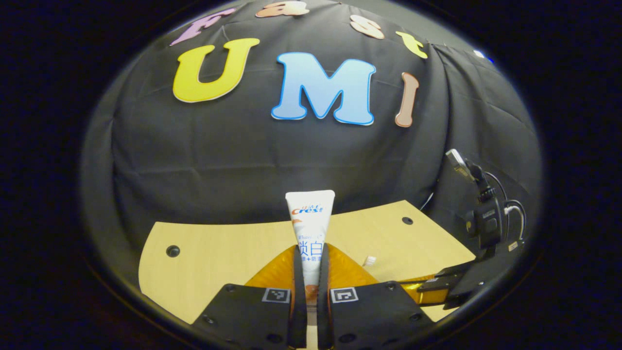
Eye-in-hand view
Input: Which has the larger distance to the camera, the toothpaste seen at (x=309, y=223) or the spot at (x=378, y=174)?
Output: The spot at (x=378, y=174) lies farther out.
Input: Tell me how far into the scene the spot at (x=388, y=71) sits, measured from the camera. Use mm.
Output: It's 487 millimeters away.
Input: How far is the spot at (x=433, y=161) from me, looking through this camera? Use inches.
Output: That's 30.6 inches.
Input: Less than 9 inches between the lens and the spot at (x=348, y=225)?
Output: no
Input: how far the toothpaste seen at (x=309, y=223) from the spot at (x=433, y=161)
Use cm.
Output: Approximately 104.3 centimeters.
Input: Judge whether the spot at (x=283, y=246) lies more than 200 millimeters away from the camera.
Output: yes
